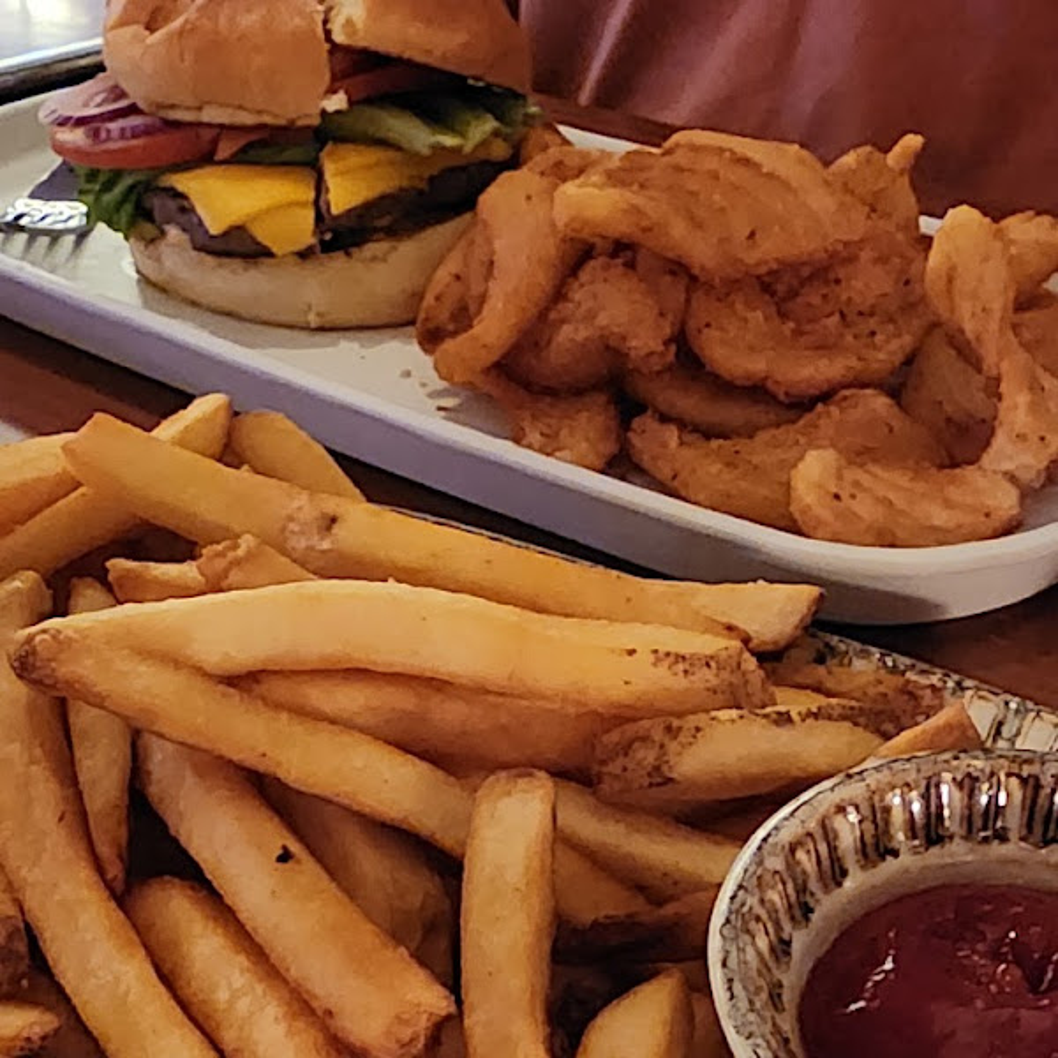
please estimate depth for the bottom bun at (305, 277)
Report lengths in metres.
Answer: Depth: 0.765 metres.
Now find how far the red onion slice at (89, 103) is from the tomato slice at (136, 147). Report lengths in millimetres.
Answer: Around 38 millimetres.
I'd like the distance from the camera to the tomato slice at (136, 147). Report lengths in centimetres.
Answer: Estimated at 76.9 centimetres.
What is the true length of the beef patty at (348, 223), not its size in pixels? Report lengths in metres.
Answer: I'd put the beef patty at (348, 223) at 0.107 metres.
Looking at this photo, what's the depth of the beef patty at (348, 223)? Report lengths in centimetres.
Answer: It's 76.8 centimetres away.
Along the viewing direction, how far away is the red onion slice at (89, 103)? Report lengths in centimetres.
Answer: It's roughly 79.7 centimetres from the lens.
